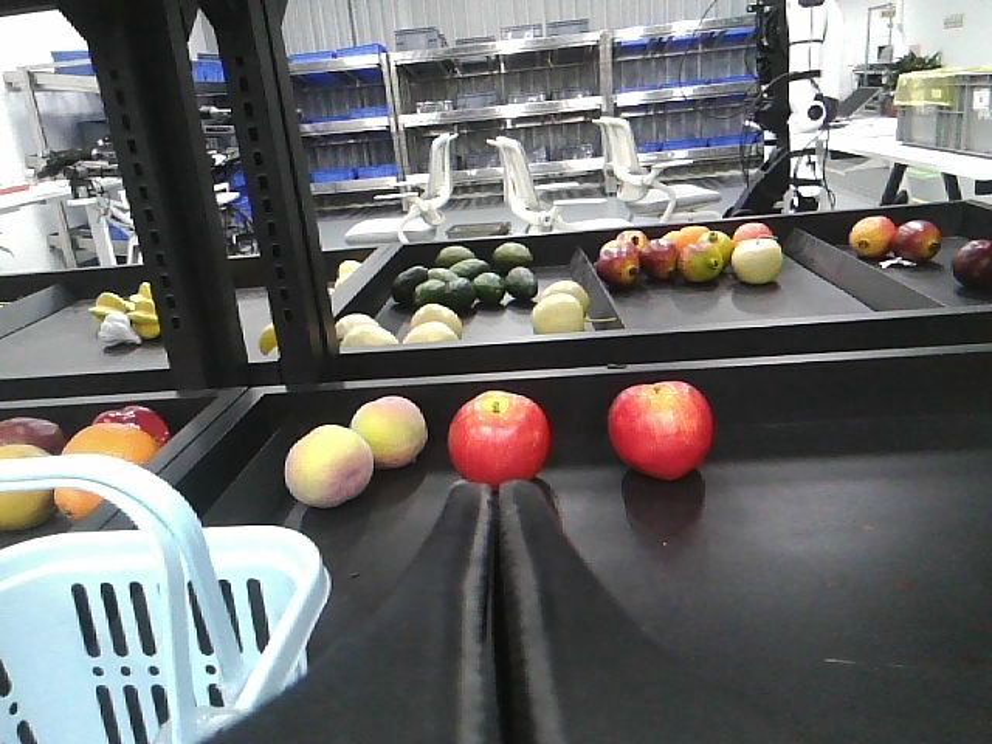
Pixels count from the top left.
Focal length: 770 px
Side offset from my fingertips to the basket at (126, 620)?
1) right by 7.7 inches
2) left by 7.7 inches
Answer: 2
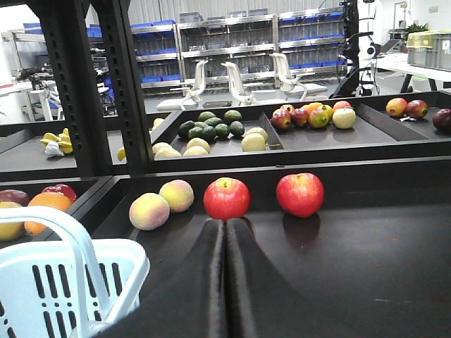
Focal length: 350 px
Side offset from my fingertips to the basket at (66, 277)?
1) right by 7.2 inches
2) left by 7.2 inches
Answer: 2
